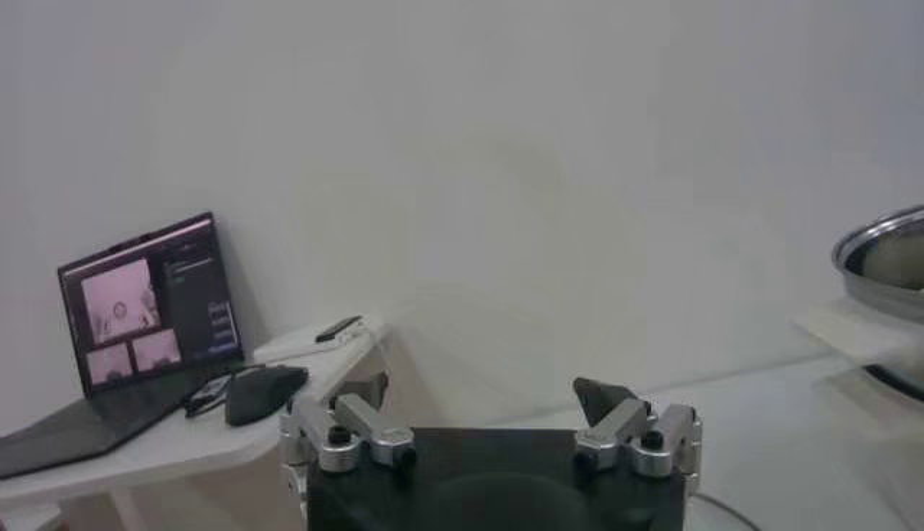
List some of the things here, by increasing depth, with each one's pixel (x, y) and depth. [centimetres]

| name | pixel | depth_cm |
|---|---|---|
| silver metal pot | [881, 263] | 38.2 |
| black computer mouse | [254, 396] | 49.3 |
| white power strip | [299, 342] | 70.2 |
| black laptop | [150, 318] | 82.9 |

